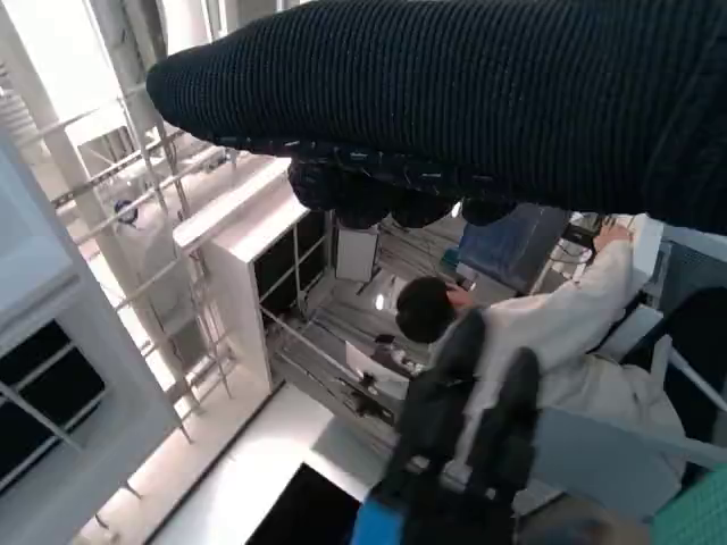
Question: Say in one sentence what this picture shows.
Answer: It shows a tilted view of an indoor workspace with white metal frames, a dark-haired person in light clothing, and dark gloved fingers close to the camera.

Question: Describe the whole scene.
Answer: The view is tilted and looks over a bright indoor workspace with white frames, metal bars and assorted equipment. A dark-haired person in light clothing is reaching out on the right, and a figure in white with something blue at the head is on the left. Black ribbed fabric fills the top, and blurry dark fingers are at the bottom.

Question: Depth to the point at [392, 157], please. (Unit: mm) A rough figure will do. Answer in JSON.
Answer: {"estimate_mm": 70}

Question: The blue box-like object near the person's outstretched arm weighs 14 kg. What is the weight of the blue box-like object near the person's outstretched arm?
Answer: 14 kg

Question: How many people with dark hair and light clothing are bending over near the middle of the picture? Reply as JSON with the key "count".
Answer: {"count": 1}

